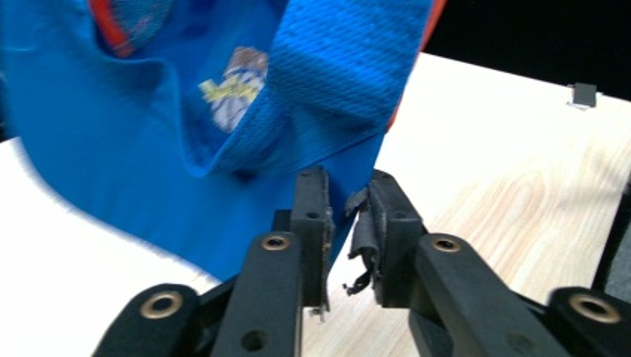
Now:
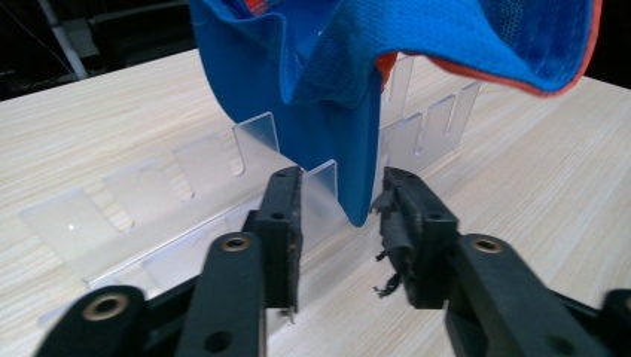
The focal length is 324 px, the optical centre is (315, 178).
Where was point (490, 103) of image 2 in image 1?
hidden
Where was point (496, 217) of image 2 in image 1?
hidden
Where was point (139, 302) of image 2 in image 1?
on the gripper
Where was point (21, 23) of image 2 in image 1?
out of view
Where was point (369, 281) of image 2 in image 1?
hidden
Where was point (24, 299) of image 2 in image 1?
out of view
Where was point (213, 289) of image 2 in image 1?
on the gripper
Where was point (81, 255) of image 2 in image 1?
out of view
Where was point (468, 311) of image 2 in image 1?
on the gripper
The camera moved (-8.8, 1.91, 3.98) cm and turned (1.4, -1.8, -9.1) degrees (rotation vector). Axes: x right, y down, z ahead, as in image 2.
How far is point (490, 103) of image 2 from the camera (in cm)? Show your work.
Match in image 1: hidden, so can't triangulate
Depth ≈ 35.3 cm
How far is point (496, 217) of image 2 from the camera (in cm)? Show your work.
Match in image 1: hidden, so can't triangulate
Depth ≈ 23.4 cm
